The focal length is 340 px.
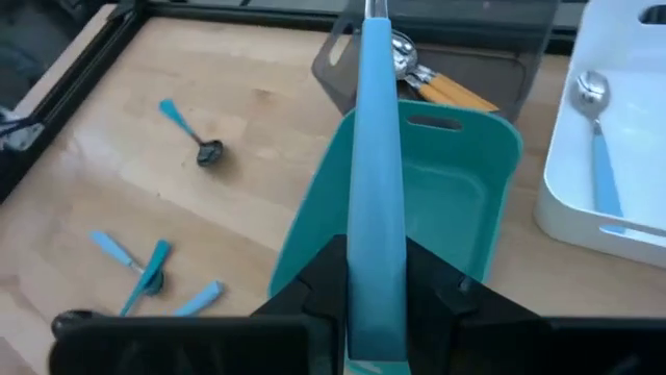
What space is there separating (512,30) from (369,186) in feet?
1.102

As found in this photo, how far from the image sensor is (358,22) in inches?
14.83

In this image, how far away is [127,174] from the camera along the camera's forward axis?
0.477 meters

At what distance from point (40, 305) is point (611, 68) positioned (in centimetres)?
69.0

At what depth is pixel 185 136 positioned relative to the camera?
47.2 centimetres

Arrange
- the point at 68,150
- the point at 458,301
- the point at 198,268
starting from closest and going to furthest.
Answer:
the point at 458,301 < the point at 198,268 < the point at 68,150

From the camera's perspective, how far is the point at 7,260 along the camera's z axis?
47.7cm

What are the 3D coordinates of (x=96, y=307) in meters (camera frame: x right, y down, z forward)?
(-0.280, 0.138, 0.392)

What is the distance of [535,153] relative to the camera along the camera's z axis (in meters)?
0.312

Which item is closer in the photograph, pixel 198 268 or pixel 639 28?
pixel 639 28

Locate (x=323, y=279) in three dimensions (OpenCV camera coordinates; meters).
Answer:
(-0.002, 0.019, 0.073)

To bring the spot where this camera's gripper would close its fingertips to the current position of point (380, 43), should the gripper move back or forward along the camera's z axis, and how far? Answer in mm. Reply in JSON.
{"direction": "forward", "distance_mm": 30}

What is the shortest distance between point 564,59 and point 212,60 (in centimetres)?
47.2

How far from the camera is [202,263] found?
0.374 meters

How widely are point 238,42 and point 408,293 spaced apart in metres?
0.541

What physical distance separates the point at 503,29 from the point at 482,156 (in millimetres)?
152

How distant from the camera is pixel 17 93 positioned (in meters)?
2.431

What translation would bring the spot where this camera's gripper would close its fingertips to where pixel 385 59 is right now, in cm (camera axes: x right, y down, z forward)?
(0.9, -6.9, 2.2)

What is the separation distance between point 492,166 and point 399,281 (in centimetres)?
23.6

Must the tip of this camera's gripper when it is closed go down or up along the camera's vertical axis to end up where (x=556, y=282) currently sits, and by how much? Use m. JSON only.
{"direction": "down", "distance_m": 0.055}

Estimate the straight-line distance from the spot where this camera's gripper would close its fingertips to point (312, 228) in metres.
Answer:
0.180

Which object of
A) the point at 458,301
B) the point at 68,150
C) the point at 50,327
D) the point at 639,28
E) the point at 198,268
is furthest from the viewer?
the point at 68,150

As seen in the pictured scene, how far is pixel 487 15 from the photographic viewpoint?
0.336 meters

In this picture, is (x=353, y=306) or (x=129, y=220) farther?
(x=129, y=220)

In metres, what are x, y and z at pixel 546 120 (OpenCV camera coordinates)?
(0.204, -0.067, 0.322)

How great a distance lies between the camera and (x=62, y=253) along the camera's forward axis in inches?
17.66
